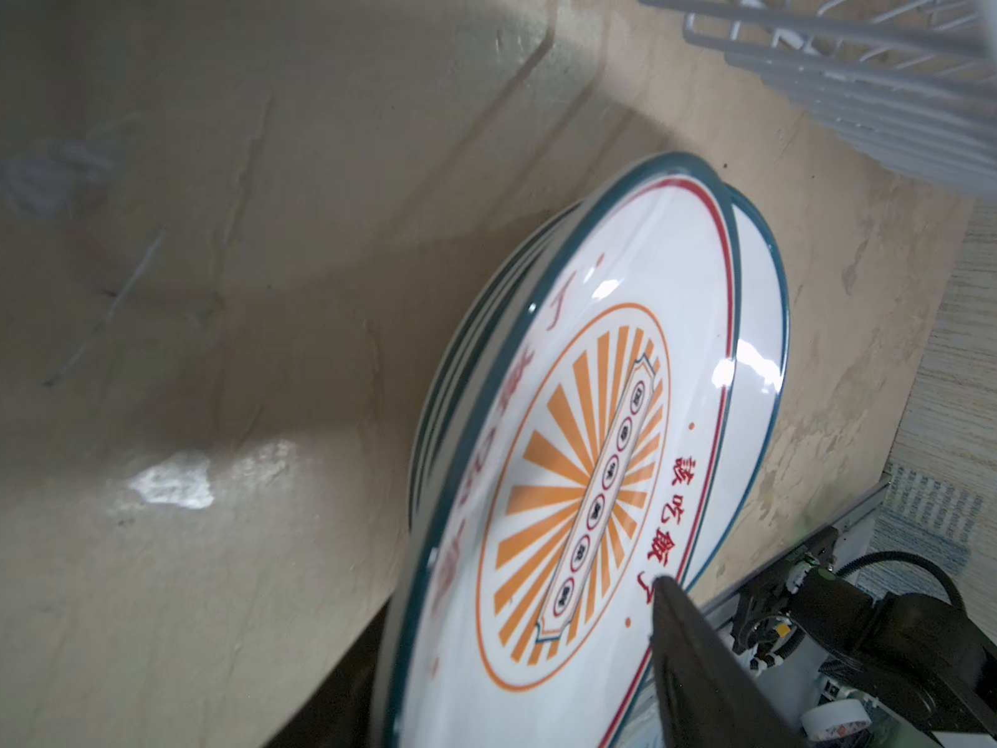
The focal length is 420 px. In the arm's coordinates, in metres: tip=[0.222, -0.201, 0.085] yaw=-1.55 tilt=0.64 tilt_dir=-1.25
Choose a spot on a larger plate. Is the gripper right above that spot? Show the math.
Larger plate: pixel (583, 437)
Going straight down, the gripper lands at: (499, 558)
Gap right in the image ≈ 0.037 m
Gap up in the image ≈ 0.016 m
Image right, in the arm's axes = (cos(yaw), sin(yaw)) = (cos(-1.55), sin(-1.55)) = (0.021, -1.000)
Image up, in the arm's axes = (-sin(yaw), cos(yaw)) = (1.000, 0.021)
Move = gap right × image right + gap up × image up = 0.037 × (0.021, -1.000) + 0.016 × (1.000, 0.021) = (0.017, -0.037) m
Target = tip + move = (0.222, -0.201) + (0.017, -0.037) = (0.239, -0.238) m
Distance to move = √(0.017² + (-0.037)²) = 0.041 m
Lined up (within 0.02 m)? 0.041 ≥ 0.02, so no
